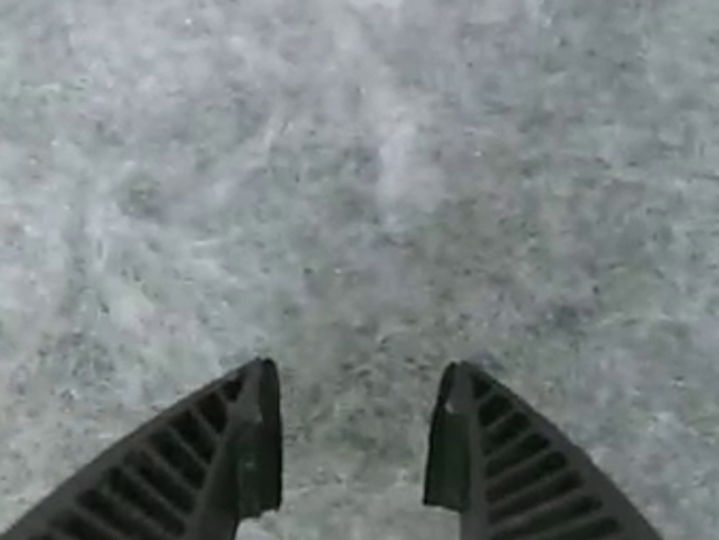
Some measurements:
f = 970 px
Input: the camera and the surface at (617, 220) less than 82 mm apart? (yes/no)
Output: No.
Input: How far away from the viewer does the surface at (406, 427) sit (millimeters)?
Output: 152 mm.
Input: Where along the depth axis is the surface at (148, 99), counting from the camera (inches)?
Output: 6.0 in.
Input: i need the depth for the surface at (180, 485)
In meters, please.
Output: 0.105 m.
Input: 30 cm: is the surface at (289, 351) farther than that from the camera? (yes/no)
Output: No.
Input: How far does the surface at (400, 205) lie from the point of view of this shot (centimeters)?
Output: 15.3 cm.
